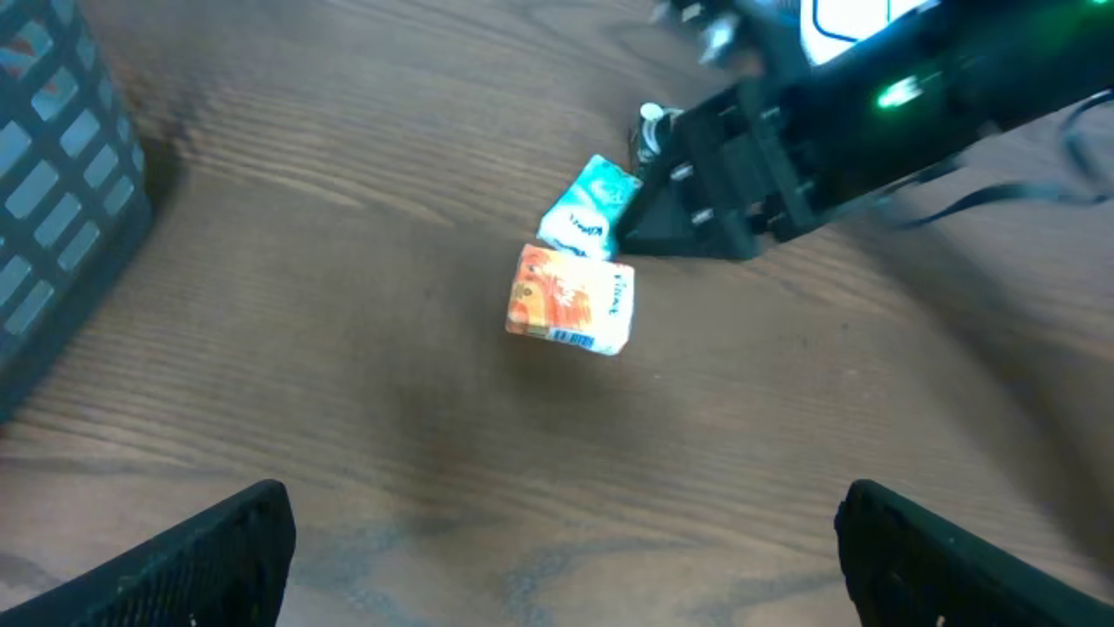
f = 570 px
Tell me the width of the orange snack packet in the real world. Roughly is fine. roughly 3 inches
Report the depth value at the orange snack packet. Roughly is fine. About 13 inches from the camera.
